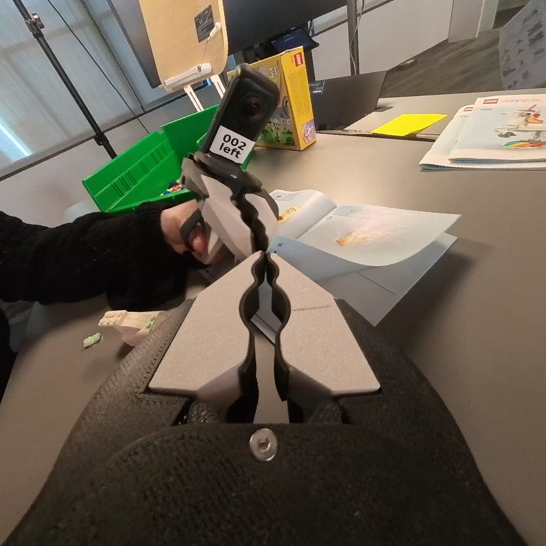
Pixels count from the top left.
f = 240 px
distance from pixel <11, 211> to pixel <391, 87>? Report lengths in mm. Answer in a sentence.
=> In the real scene, pixel <11, 211> and pixel <391, 87> are separated by 4422 millimeters, point to point.
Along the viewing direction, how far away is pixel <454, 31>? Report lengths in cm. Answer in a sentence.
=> The camera sees pixel <454, 31> at a depth of 379.7 centimeters.
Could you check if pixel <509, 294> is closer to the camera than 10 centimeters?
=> No.
